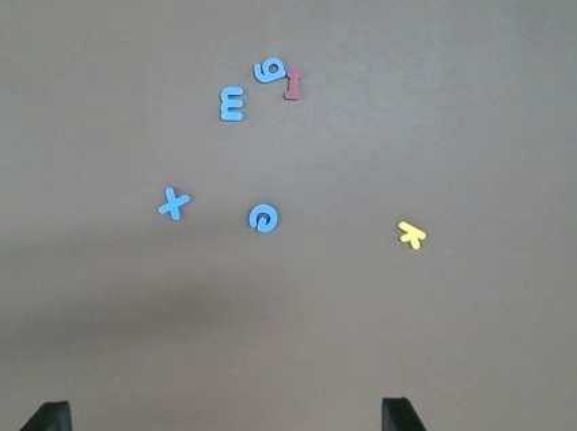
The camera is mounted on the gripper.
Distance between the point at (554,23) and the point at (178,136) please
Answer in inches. I get 17.5 in.
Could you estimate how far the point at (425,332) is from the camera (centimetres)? The point at (425,332) sits about 63.5 cm away.
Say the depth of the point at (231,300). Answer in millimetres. I'd estimate 617 mm.
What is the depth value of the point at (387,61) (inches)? Roughly 23.5 in from the viewpoint.
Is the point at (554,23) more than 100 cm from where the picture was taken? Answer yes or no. No
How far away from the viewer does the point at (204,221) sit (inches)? Depth: 23.8 in.
